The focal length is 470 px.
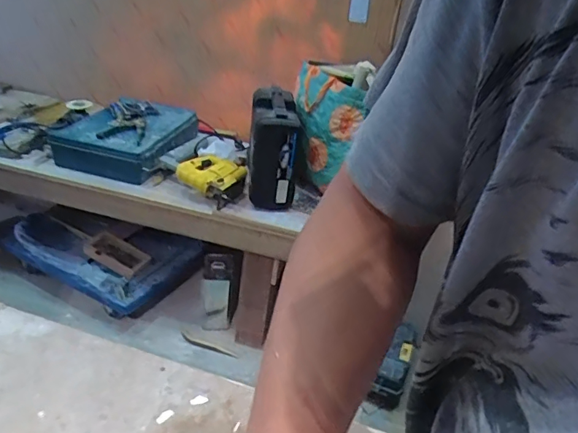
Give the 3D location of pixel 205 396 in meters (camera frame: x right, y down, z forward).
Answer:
(-0.112, 0.243, 0.641)

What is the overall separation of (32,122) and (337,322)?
1.904m

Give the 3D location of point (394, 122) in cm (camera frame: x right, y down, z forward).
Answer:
(6.5, -5.8, 29.3)

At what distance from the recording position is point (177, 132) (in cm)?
172.4

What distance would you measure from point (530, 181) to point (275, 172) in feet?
3.839

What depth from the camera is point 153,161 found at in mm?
1572

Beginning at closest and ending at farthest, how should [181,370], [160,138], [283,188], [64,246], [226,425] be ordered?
[226,425] < [181,370] < [283,188] < [160,138] < [64,246]

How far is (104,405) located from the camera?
2.014 ft

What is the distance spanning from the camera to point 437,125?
271 millimetres

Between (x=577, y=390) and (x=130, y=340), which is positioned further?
(x=130, y=340)

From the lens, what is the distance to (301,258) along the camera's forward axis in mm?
316

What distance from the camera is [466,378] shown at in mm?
326

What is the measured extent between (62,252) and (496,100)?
1870 mm

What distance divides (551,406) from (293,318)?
0.490 feet

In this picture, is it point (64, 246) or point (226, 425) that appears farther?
point (64, 246)

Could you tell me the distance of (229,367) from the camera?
1.632m

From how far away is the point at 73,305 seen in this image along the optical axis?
1.749 metres

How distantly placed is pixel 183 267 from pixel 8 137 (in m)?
0.763

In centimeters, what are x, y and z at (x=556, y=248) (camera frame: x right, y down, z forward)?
(12.3, 1.5, 21.8)

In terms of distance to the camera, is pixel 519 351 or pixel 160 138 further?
pixel 160 138

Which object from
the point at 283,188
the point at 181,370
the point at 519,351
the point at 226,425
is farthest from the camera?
the point at 283,188

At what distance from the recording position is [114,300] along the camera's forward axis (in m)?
1.716

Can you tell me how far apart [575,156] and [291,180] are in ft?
4.047
